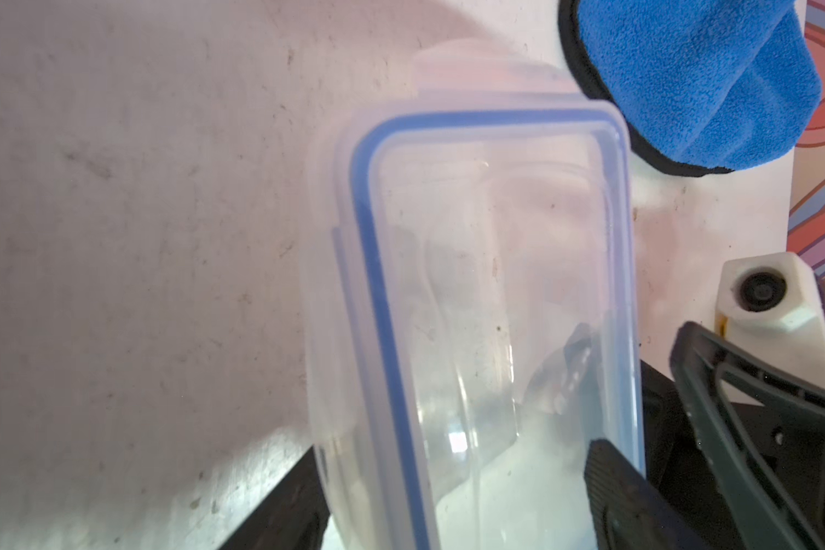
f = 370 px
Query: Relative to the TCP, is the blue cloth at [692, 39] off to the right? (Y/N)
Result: Y
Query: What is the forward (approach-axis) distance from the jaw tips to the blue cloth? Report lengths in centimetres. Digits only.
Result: 15.0
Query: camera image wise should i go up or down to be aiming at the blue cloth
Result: up
